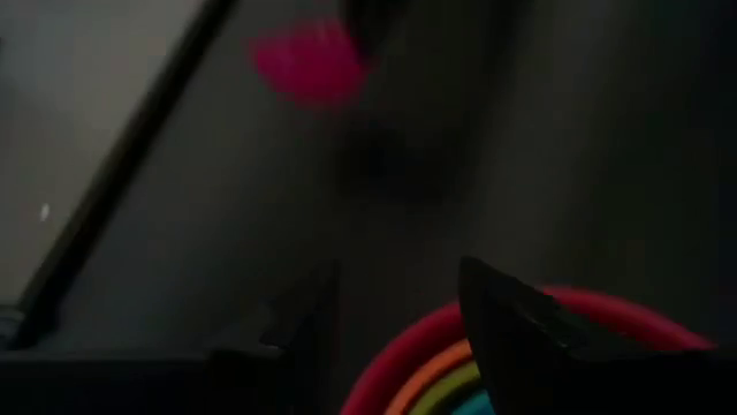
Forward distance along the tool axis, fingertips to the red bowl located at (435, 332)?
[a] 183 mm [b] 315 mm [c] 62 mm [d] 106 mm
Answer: [d]
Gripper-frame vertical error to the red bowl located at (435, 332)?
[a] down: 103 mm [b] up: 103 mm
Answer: [a]
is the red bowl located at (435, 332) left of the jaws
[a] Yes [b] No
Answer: [b]
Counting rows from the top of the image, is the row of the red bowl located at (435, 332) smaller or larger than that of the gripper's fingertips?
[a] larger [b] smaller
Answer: [a]
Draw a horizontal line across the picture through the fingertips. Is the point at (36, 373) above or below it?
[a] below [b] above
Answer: [a]
